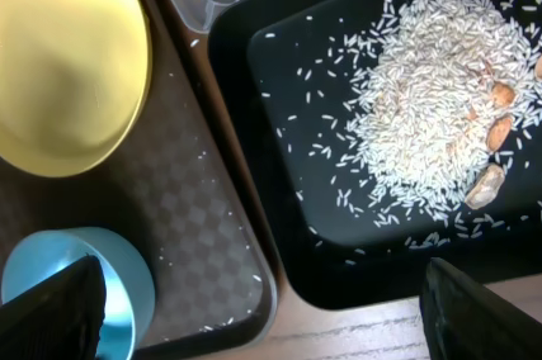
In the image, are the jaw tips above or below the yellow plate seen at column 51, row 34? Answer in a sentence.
In the image, the jaw tips are below the yellow plate seen at column 51, row 34.
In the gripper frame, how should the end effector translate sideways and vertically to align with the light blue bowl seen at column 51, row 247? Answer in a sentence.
The alignment correction needed for the light blue bowl seen at column 51, row 247 in the gripper frame is 0.158 m left and 0.131 m down.
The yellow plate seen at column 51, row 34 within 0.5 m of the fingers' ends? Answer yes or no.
Yes
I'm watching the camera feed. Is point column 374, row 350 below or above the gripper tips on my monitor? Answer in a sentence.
In the image, point column 374, row 350 is below the gripper tips.
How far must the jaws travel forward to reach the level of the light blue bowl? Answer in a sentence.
The along-axis distance from the fingertips to the light blue bowl works out to 0.178 m.
